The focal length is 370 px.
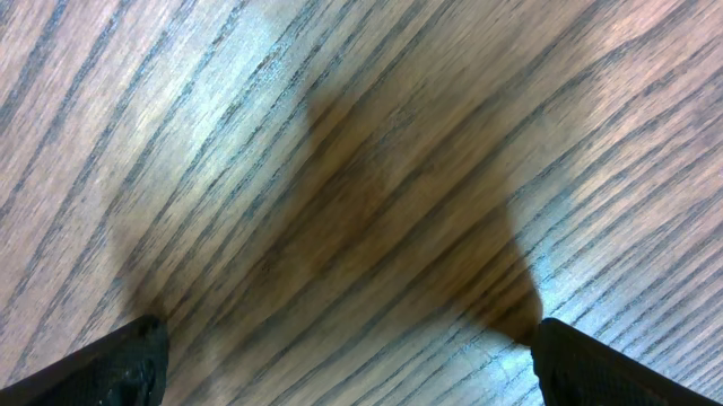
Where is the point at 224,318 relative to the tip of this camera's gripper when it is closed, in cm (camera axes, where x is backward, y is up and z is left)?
(0.0, 0.4, 3.5)

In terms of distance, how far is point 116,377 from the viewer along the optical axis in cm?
7.5

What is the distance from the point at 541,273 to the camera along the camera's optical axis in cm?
9.2

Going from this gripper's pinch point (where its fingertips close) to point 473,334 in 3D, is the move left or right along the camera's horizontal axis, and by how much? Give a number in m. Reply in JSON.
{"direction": "right", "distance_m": 0.031}

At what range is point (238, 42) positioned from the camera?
77 mm

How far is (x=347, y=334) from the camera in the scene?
3.79 inches

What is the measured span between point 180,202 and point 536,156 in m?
0.08

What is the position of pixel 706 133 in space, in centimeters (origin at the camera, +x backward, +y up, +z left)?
(-8.3, 1.6, -8.0)

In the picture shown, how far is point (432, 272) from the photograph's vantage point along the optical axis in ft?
0.30

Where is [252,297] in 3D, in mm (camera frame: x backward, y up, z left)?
(-93, -24, 27)

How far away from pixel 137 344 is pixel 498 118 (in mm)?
95

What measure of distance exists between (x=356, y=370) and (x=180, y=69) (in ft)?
0.28

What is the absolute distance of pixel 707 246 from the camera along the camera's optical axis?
0.09 m

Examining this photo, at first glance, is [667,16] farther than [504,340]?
No

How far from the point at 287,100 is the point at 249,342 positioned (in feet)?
0.21

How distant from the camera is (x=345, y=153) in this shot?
0.08 m

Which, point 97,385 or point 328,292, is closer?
point 97,385

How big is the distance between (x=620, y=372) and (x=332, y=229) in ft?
0.21

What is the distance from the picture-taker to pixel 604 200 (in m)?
0.09

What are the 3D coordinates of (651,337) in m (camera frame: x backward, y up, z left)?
(-0.098, -0.037, -0.079)

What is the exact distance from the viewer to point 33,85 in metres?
0.08

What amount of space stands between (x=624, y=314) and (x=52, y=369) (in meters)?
0.13

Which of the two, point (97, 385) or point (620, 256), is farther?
point (620, 256)

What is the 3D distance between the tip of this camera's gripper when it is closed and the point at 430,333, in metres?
0.02
